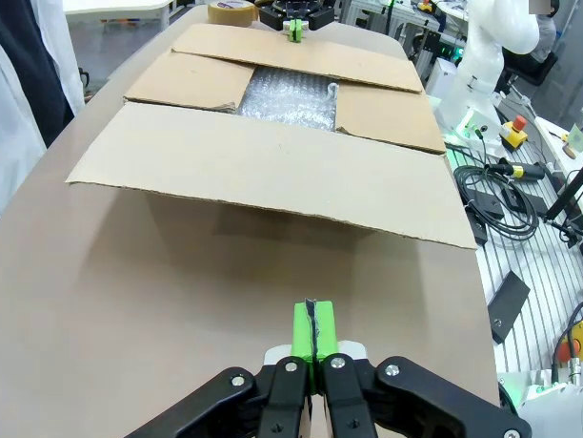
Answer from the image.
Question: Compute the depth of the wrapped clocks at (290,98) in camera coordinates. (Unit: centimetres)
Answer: Looks like 39.9 cm.

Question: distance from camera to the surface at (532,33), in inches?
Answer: Looks like 21.5 in.

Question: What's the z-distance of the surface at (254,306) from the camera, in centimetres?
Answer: About 31.3 cm from the camera.

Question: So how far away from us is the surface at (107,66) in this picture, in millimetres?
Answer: 2327 mm or so.

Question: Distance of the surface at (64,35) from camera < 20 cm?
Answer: no

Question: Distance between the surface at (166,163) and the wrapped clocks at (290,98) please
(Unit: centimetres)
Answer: approx 19.5 cm

